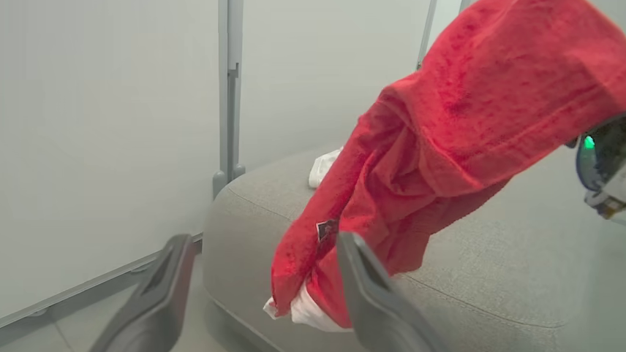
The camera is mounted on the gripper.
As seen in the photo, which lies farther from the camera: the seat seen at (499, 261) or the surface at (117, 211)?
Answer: The surface at (117, 211).
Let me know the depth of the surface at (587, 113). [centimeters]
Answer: Approximately 17.0 centimeters.
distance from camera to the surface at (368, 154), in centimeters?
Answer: Approximately 24.6 centimeters.
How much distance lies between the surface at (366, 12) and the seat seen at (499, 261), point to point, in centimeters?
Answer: Approximately 98.7 centimeters.
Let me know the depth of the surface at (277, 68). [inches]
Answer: Approximately 38.4 inches.
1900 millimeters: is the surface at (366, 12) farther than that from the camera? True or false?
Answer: False.
